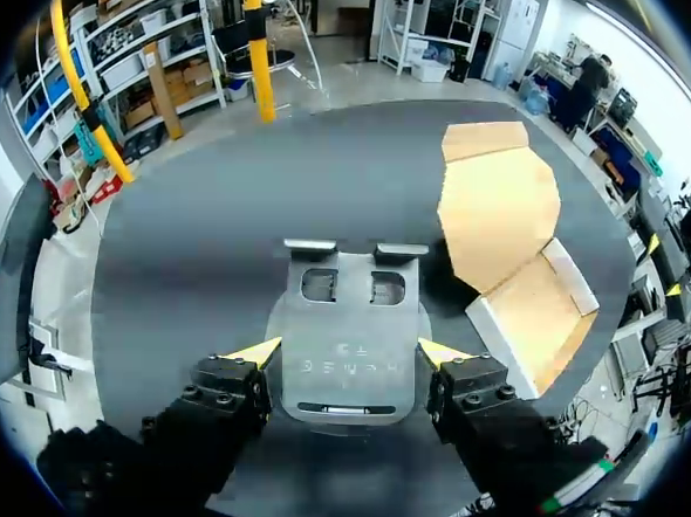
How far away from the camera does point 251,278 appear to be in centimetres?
27.4

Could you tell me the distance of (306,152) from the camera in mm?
381

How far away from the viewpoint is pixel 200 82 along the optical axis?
1579 millimetres

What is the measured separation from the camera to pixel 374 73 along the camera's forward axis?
7.740 feet

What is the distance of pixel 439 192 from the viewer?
0.35 m

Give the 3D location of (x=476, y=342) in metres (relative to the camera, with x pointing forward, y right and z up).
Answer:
(0.244, 0.149, -0.097)

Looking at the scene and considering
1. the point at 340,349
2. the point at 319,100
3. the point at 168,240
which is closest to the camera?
the point at 340,349

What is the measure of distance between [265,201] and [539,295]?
0.41m

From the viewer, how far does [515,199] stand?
23.6 centimetres

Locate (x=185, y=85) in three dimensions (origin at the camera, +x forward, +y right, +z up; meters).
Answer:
(1.530, -1.521, 1.607)

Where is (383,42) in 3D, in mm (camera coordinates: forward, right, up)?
(2258, 479, 2786)

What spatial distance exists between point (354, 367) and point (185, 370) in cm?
23.5

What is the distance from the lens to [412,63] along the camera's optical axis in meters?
2.22

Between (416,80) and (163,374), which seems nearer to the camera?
(163,374)

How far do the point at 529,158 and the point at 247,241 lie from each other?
39.7 centimetres

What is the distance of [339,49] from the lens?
246.3 centimetres

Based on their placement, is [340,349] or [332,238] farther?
[332,238]

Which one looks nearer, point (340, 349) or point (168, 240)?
point (340, 349)

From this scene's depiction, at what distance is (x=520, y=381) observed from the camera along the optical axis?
0.636 ft

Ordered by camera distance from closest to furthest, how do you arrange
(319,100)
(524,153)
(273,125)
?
1. (524,153)
2. (273,125)
3. (319,100)

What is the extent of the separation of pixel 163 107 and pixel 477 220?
7.609ft

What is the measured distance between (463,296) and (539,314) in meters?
0.13

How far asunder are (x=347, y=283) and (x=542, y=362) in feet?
1.00
